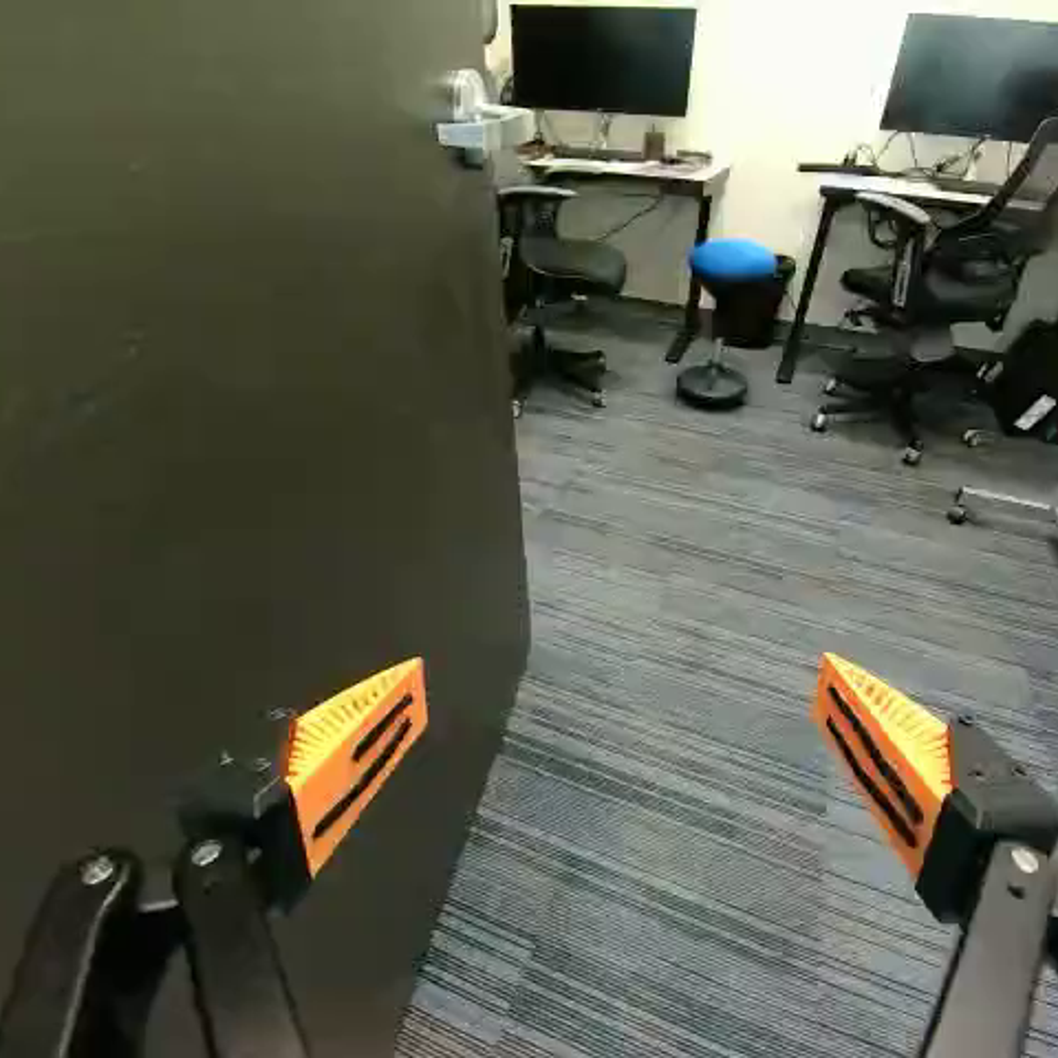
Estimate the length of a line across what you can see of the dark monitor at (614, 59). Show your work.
True span ≈ 79.2 cm
Opposite edges: (515, 56), (691, 63)
Span in pixels = √((691 - 515)² + (63 - 56)²) = 176 px
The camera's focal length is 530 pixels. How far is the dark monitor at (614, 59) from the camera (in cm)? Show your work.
Distance from the camera = focal length · true span / span in pixels = 530 · 79.2 / 176 = 238.5 cm
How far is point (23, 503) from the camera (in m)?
0.221
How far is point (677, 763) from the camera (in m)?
1.084
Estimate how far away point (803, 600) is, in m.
1.437
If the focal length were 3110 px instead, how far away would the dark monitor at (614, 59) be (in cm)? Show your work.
Distance from the camera = focal length · true span / span in pixels = 3110 · 79.2 / 176 = 1399.5 cm
